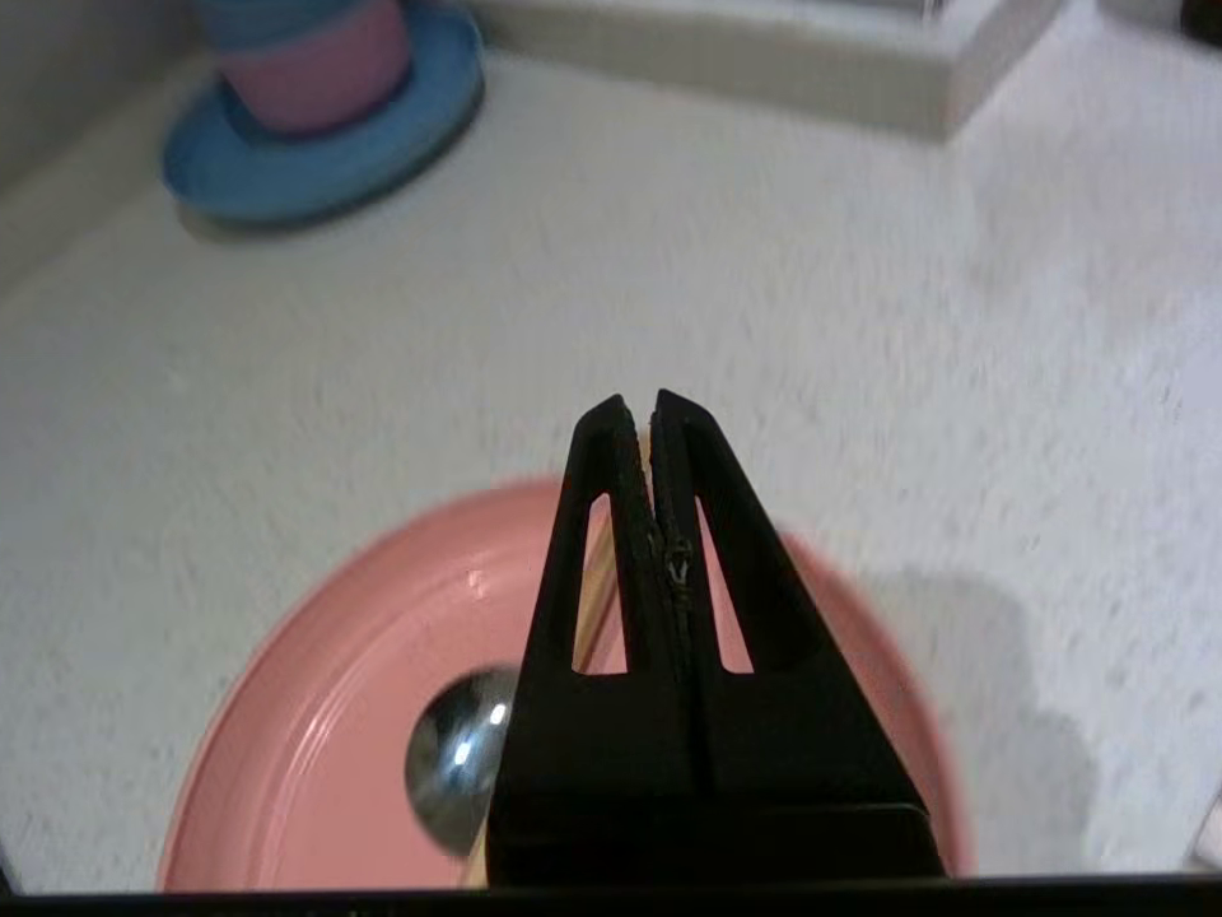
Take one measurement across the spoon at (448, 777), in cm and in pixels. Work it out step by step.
Physical size ≈ 4.7 cm
Edges: (433, 841), (474, 670)
Size in pixels = √((474 - 433)² + (841 - 670)²) = 176 px
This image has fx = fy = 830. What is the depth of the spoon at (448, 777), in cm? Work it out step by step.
Distance = focal length · physical size / size in pixels = 830 · 4.7 / 176 = 22.2 cm
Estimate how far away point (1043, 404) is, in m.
0.25
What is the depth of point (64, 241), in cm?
50.5
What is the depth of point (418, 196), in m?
0.42
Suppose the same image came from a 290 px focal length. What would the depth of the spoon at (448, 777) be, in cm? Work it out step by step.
Distance = focal length · physical size / size in pixels = 290 · 4.7 / 176 = 7.7 cm
